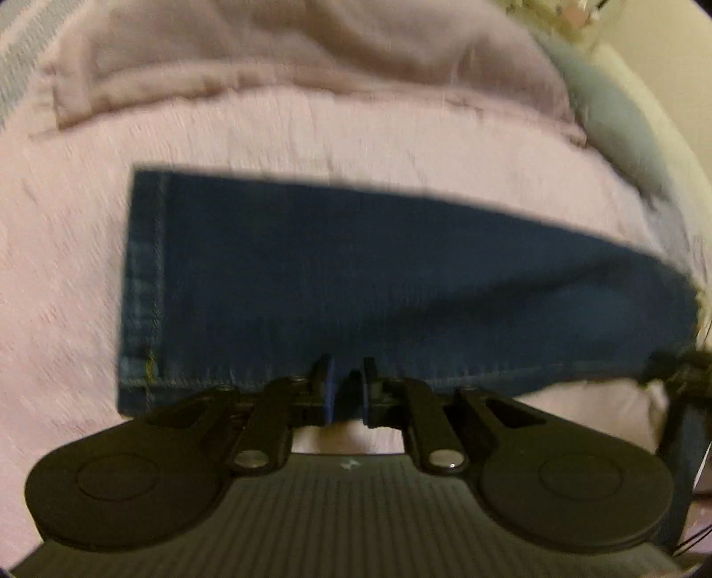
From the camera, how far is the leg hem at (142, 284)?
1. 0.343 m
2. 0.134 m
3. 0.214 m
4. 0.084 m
2.
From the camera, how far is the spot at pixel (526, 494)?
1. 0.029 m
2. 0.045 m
2.
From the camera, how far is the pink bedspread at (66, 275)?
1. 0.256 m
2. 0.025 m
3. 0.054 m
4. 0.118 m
4.
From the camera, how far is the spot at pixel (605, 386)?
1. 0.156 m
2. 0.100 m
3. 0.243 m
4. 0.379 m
3.
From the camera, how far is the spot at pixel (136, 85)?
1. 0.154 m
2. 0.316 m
1.
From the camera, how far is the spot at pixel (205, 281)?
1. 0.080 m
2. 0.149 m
2.
